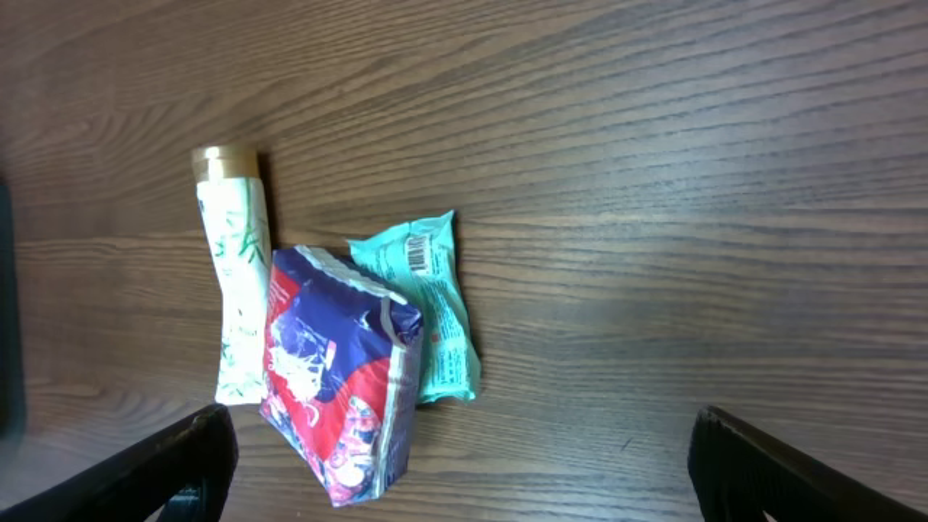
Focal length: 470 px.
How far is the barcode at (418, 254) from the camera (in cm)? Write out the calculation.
True size: about 2.4 cm
Opposite edges: (418, 237), (418, 273)
Apparent size = 273 - 237 = 36 px
Distance from the camera = focal length * true size / apparent size = 470 * 2.4 / 36 = 31.3 cm
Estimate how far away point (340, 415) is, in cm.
26.0
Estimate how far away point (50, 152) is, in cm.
51.7
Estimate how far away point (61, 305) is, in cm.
52.7
